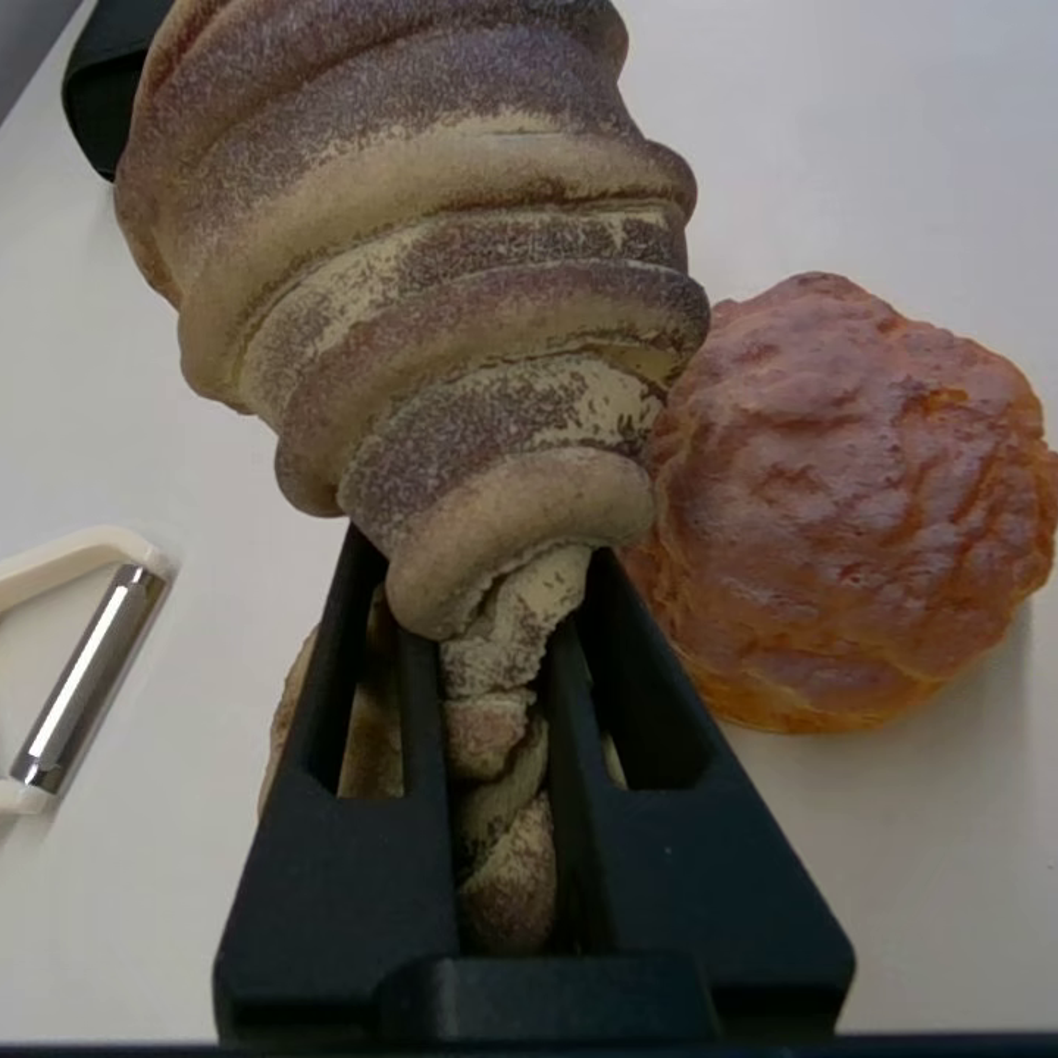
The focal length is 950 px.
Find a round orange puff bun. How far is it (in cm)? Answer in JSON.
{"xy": [847, 498], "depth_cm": 12.4}
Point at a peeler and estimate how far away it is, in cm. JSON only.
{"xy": [6, 663], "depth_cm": 22.1}
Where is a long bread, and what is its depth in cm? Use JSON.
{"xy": [419, 294], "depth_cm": 8.2}
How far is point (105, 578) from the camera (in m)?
0.225
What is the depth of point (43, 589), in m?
0.227
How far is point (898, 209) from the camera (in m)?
0.219
